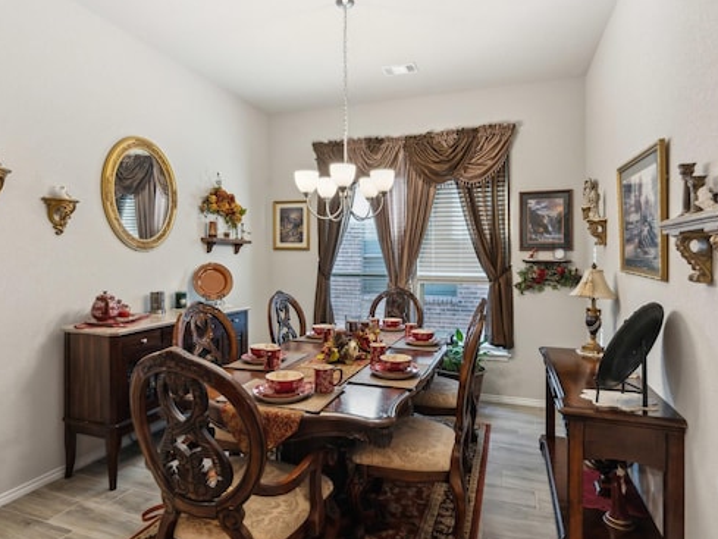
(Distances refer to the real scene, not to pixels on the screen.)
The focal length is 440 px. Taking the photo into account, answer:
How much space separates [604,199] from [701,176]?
198 centimetres

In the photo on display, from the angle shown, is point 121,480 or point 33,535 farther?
point 121,480

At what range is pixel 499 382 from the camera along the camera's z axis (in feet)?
14.3

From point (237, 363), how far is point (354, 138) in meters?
3.03

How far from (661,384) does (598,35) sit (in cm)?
267

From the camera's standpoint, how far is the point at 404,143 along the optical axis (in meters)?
4.55

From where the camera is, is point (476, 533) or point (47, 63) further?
point (47, 63)

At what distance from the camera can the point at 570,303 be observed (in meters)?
4.14

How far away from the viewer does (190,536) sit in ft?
4.92

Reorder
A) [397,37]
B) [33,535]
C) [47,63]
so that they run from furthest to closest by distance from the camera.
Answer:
[397,37] > [47,63] > [33,535]

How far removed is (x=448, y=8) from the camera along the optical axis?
2.94 meters

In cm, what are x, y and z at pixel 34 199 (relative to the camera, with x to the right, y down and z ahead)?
(-201, -44, 272)

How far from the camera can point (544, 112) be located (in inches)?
164

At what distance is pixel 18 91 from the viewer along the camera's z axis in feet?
8.54

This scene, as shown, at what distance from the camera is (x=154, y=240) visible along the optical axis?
3.56 metres

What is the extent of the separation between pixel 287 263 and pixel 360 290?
3.11 ft

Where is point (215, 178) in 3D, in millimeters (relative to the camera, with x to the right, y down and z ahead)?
(-1412, -896, 4312)

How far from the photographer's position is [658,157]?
1998 millimetres

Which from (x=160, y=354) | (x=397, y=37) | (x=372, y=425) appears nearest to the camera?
(x=160, y=354)

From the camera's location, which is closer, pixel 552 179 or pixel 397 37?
pixel 397 37

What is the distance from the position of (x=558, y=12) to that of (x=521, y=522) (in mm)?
3218

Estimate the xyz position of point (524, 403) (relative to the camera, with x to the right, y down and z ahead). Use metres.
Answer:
(1.60, 1.28, 4.27)

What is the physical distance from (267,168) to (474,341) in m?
3.80
